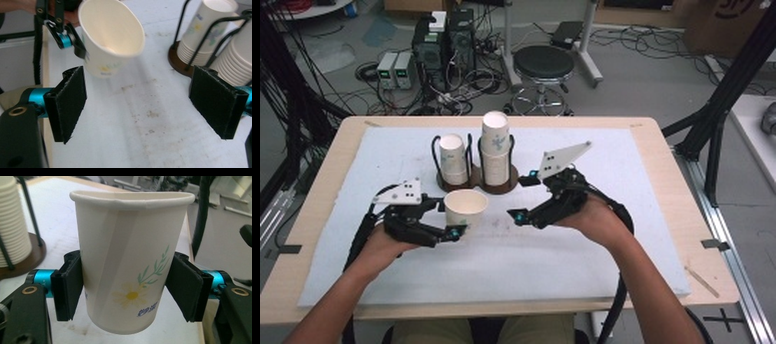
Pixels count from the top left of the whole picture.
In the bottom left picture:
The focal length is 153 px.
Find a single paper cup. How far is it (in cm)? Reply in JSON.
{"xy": [130, 263], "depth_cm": 7.3}
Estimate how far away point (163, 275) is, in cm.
8.6
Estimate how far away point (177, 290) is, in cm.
8.9
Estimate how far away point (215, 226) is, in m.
1.882
